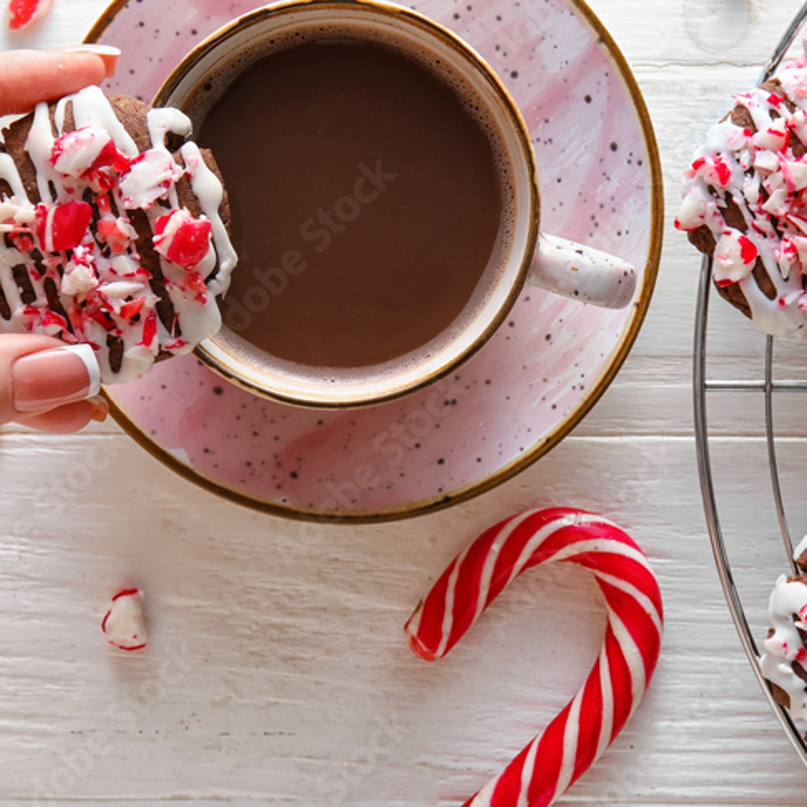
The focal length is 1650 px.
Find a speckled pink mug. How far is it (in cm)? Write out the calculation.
Location: (513, 168)
Edge pixels: (281, 2), (487, 337)
Span in pixels = sqrt((487 - 281)**2 + (337 - 2)**2) = 393 px
True span ~ 9.4 cm
Depth = focal length * true span / span in pixels = 1650 * 9.4 / 393 = 39.5 cm
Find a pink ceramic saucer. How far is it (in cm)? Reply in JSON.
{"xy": [572, 191], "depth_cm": 42.3}
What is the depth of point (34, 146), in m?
0.370
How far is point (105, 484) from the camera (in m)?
0.449
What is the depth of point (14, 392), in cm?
35.3
